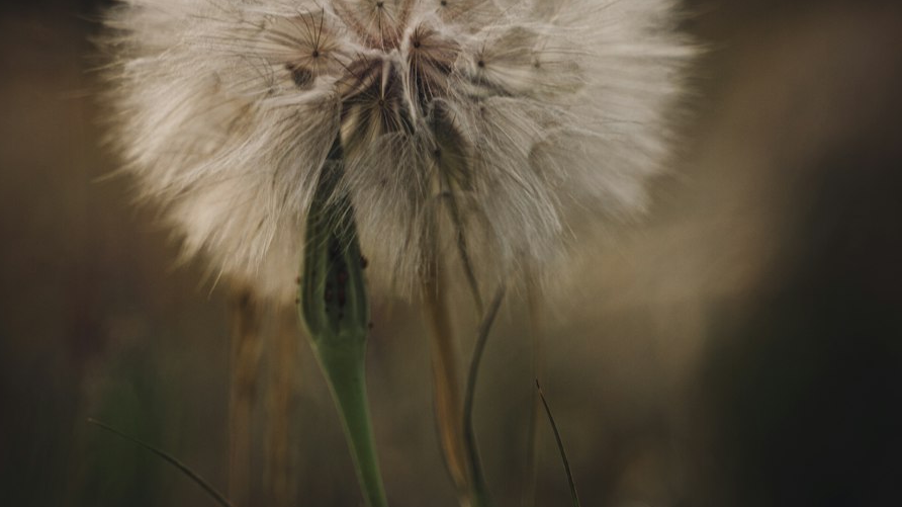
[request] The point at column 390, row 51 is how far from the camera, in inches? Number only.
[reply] 6
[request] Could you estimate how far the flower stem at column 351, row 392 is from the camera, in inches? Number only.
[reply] 5
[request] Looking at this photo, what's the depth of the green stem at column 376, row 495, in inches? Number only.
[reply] 5
